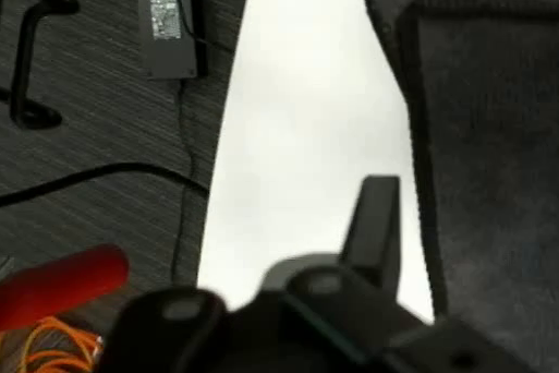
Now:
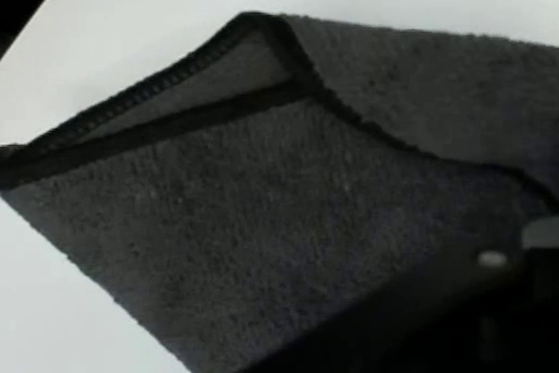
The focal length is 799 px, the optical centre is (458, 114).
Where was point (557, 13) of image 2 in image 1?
out of view
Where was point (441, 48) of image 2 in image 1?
out of view
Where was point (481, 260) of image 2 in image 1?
on the gripper
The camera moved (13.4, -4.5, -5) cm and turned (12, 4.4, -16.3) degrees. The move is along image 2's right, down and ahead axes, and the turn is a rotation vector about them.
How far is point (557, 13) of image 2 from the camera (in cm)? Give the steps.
Match in image 1: out of view, so can't triangulate
Depth by eye ≈ 24.3 cm
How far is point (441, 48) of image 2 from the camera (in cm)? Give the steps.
Match in image 1: out of view, so can't triangulate
Depth by eye ≈ 18.3 cm
